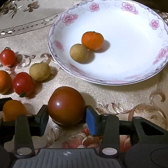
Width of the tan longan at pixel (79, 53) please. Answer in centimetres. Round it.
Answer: Approx. 3 cm
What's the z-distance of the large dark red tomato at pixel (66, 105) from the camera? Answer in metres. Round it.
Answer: Approx. 0.13 m
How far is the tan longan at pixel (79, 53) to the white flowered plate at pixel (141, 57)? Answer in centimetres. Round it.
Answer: Approx. 9 cm
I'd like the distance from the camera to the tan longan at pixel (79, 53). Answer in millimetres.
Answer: Approx. 183 mm
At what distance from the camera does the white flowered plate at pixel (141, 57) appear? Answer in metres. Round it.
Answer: Approx. 0.18 m
